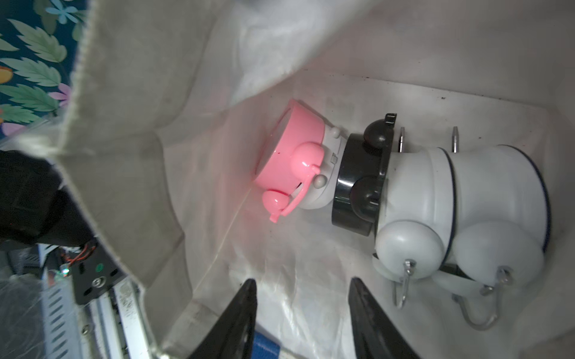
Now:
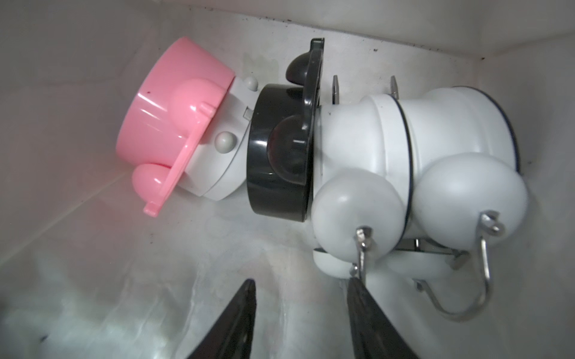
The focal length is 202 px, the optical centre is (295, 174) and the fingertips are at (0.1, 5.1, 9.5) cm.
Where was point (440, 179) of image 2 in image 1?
[473, 236]
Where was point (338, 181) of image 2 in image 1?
[396, 227]
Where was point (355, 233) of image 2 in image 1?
[404, 262]
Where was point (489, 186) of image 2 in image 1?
[510, 249]
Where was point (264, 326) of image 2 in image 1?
[337, 300]
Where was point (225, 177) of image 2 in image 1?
[317, 201]
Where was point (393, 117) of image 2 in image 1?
[444, 180]
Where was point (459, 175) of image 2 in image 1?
[488, 236]
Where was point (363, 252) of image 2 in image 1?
[407, 275]
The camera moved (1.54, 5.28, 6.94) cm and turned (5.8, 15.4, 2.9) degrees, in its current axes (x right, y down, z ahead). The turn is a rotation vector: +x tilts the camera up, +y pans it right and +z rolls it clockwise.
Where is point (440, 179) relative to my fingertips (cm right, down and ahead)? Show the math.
Same point in image 1: (473, 236)
Lens distortion: small
With the camera's turn undone = (473, 236) rotated by (-5.8, -15.4, -2.9) degrees = (400, 240)
Disparity in y = 240 - 179 = 61 px
Pixels from centre = 240 - 174 = 66 px
Depth = (focal length * move down - pixels from centre * move ahead) / disparity = (202 * 5.28 - 66 * 6.94) / 61 = (1066.56 - 458.04) / 61 = 608.52 / 61 = 10.0 cm
Right of the camera = (x - centre x) * depth / focal length = (440 - 295) * 10.0 / 202 = 7.2 cm
Down from the camera = (y - centre y) * depth / focal length = (179 - 174) * 10.0 / 202 = 0.2 cm
From the fingertips = (right, down, depth) - fingertips = (7.2, 0.2, 10.0) - (0.1, 5.1, 9.5) = (7.1, -4.9, 0.5) cm
Between the fingers? no
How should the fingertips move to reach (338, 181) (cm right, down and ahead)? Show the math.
Same point in image 1: (396, 227)
Lens distortion: small
With the camera's turn undone = (396, 227) rotated by (-5.8, -15.4, -2.9) degrees = (340, 240)
Disparity in y = 240 - 181 = 59 px
Pixels from centre = 240 - 174 = 66 px
Depth = (focal length * move down - pixels from centre * move ahead) / disparity = (202 * 5.28 - 66 * 6.94) / 59 = (1066.56 - 458.04) / 59 = 608.52 / 59 = 10.3 cm
Right of the camera = (x - centre x) * depth / focal length = (338 - 295) * 10.3 / 202 = 2.2 cm
Down from the camera = (y - centre y) * depth / focal length = (181 - 174) * 10.3 / 202 = 0.4 cm
From the fingertips = (right, down, depth) - fingertips = (2.2, 0.4, 10.3) - (0.1, 5.1, 9.5) = (2.1, -4.7, 0.8) cm
Between the fingers? no
